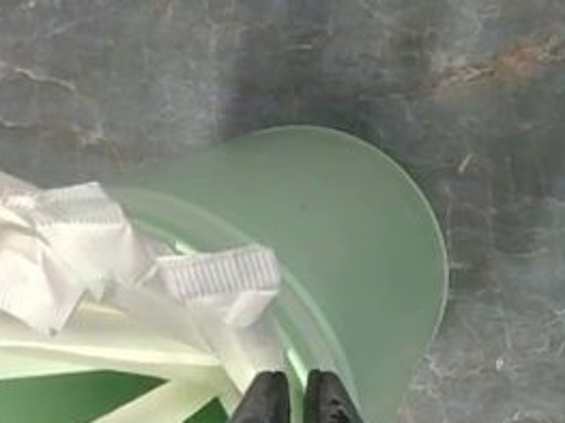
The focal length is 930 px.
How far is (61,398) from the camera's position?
0.801 ft

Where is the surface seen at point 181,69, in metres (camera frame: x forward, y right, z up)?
(0.341, -0.036, 0.050)

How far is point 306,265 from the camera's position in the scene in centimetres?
21.0

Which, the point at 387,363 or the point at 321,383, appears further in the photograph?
the point at 387,363

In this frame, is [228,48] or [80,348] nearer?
[80,348]

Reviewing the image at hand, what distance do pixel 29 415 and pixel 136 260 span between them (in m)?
0.126

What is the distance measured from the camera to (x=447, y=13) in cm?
30.9

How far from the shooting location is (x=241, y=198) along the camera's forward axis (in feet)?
0.733

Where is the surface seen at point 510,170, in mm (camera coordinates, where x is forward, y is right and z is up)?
(312, 76, 13)

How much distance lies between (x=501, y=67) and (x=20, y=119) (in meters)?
0.182

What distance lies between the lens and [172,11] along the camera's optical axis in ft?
1.106

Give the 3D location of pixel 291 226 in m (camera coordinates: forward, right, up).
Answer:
(0.223, 0.002, -0.004)

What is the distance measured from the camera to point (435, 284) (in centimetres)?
31.3

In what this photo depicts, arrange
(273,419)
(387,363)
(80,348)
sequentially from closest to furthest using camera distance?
(273,419) → (80,348) → (387,363)

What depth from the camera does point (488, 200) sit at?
0.316 m

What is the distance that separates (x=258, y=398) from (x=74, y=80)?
25.0 cm

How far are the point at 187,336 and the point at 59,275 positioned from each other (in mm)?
23

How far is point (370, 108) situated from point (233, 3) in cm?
6.1

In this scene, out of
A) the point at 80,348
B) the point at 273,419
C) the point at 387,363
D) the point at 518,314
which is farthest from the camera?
the point at 518,314

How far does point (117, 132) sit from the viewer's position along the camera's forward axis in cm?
35.3

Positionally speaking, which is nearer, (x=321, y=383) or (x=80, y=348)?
(x=321, y=383)

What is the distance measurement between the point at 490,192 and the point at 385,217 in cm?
5.2

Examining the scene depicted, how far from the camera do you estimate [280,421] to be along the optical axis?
119mm
